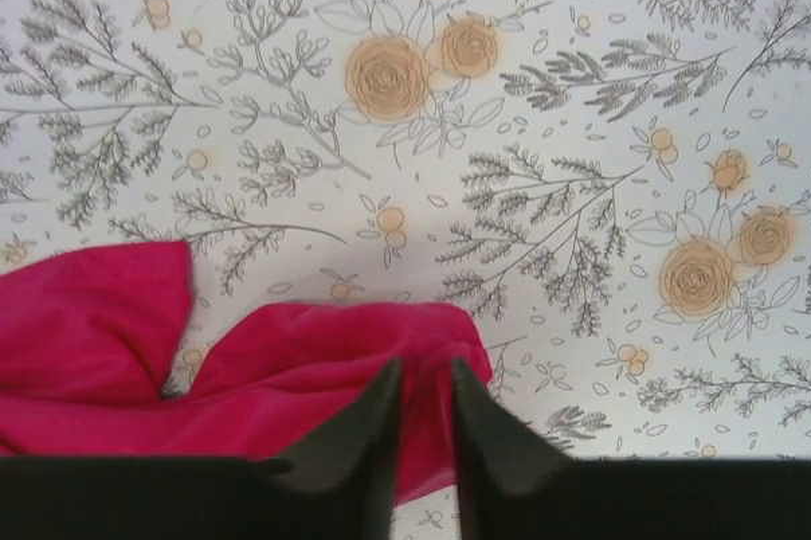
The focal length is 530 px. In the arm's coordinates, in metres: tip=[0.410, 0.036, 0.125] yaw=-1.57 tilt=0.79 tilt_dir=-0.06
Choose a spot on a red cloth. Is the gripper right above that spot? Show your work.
Red cloth: at (94, 319)
Where the gripper would land: (417, 334)
Error right in the image: about -0.142 m
Error up in the image: about 0.004 m
Image right, in the arm's axes = (cos(yaw), sin(yaw)) = (cos(-1.57), sin(-1.57)) = (0.001, -1.000)
Image up, in the arm's axes = (-sin(yaw), cos(yaw)) = (1.000, 0.001)
Move = error right * image right + error up * image up = -0.142 * (0.001, -1.000) + 0.004 * (1.000, 0.001) = (0.004, 0.142) m
New position = tip + move = (0.410, 0.036) + (0.004, 0.142) = (0.414, 0.178) m
Distance to move = sqrt(0.004^2 + 0.142^2) = 0.142 m
Lined up (within 0.02 m)? 0.142 >= 0.02, so no
